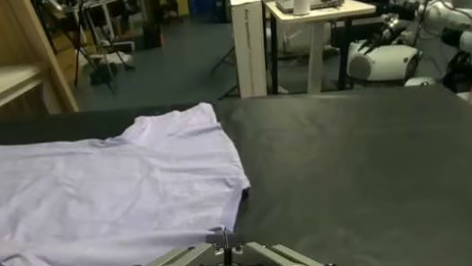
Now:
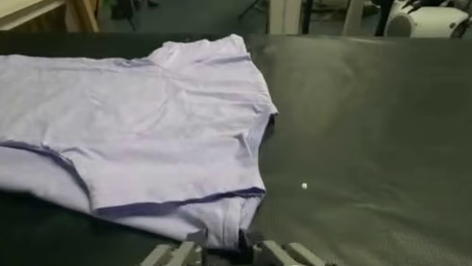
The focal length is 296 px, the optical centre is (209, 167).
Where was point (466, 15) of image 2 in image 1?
[415, 50]
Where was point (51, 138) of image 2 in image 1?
[22, 238]
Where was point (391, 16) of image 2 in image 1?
[350, 57]
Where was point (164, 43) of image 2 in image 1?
[136, 118]
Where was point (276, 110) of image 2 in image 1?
[249, 184]
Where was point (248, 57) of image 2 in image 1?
[218, 126]
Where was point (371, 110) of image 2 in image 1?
[341, 169]
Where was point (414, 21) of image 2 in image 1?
[371, 59]
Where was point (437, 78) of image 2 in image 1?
[397, 128]
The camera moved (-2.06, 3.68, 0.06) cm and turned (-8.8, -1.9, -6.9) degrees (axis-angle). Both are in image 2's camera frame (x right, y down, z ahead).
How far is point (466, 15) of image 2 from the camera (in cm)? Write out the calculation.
Same point in image 1: (415, 50)
Lens distortion: small
Corrected for the turn = (415, 50) rotated by (8.8, 1.9, 6.9) degrees = (462, 20)
Disparity in y = 20 - 15 = 5 px, too small to triangulate
Depth ≈ 211.5 cm
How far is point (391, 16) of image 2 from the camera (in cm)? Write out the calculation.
Same point in image 1: (350, 57)
Lens distortion: small
Corrected for the turn = (350, 57) rotated by (8.8, 1.9, 6.9) degrees = (389, 20)
Disparity in y = 20 - 16 = 4 px, too small to triangulate
Depth ≈ 226.7 cm
